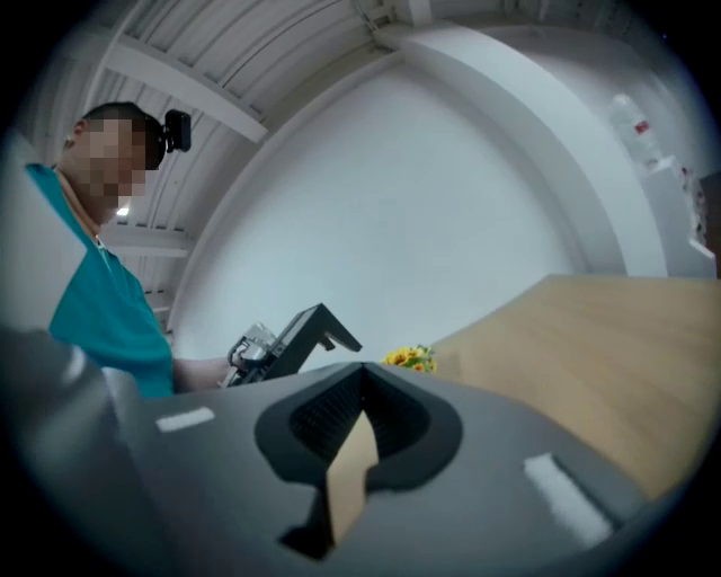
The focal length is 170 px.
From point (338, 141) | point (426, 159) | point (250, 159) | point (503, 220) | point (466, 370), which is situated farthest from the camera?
point (250, 159)

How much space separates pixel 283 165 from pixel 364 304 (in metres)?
1.123

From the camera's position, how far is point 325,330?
25.5 cm

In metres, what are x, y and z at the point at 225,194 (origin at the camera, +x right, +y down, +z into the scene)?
(-1.125, -0.747, 1.092)

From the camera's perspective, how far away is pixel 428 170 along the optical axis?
732 millimetres

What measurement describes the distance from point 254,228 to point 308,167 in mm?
604

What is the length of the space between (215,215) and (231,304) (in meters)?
0.825

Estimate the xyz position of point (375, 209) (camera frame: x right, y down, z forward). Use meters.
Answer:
(0.072, -0.391, 0.839)

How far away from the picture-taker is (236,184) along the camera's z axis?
42.14 inches

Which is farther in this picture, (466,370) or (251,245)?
(251,245)

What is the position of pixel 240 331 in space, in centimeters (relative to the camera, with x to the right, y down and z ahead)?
(-107.7, 42.2, 129.9)

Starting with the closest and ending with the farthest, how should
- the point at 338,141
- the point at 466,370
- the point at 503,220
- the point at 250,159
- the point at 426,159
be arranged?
the point at 466,370, the point at 503,220, the point at 426,159, the point at 338,141, the point at 250,159

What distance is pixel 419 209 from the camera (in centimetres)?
76.8

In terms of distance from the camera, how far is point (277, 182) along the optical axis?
1.029 metres

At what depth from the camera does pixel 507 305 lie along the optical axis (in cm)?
63.4

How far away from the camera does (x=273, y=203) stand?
3.456 ft

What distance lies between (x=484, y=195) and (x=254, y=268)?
152.3 cm

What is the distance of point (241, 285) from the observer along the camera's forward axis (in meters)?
1.233

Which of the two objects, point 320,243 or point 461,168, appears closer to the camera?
point 461,168

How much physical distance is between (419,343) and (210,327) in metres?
2.129

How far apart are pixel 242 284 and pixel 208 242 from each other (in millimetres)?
767

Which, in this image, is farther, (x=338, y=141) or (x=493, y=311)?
(x=338, y=141)

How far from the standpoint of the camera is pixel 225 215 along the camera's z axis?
124.7 centimetres
